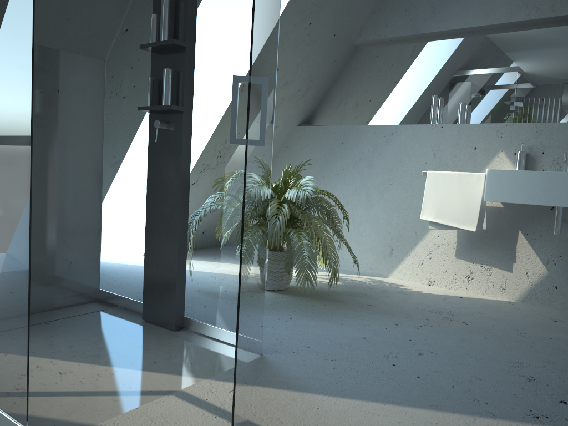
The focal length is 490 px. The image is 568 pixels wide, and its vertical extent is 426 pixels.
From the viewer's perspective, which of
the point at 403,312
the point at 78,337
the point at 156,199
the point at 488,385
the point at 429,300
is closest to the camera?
the point at 488,385

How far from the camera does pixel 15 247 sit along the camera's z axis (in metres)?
1.34

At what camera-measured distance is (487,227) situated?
3.50 meters

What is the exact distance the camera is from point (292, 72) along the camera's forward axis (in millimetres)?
3888

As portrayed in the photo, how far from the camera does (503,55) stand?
3511 mm

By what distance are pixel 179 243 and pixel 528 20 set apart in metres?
2.76

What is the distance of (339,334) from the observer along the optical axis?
8.12 feet

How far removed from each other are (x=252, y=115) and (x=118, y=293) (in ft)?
6.40

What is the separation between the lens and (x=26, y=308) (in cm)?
132

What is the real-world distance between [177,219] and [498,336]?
1765 millimetres

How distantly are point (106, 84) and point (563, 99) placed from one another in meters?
2.92

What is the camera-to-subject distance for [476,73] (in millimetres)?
3626

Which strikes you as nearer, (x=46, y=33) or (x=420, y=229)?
(x=46, y=33)

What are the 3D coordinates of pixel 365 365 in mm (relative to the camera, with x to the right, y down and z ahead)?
(346, 648, 2092)

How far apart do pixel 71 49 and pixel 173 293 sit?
1397 mm

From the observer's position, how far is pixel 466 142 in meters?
3.57

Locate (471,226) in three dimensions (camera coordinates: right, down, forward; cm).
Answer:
(128, 9, 337)

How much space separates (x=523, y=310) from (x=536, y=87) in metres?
1.52

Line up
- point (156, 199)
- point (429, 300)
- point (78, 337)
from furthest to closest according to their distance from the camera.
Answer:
1. point (429, 300)
2. point (156, 199)
3. point (78, 337)

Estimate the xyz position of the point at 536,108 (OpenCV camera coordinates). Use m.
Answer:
(1.74, -0.72, 3.40)

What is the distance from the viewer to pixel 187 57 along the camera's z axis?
7.54ft

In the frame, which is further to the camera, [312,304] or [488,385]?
[312,304]

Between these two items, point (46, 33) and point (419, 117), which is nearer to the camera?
point (46, 33)
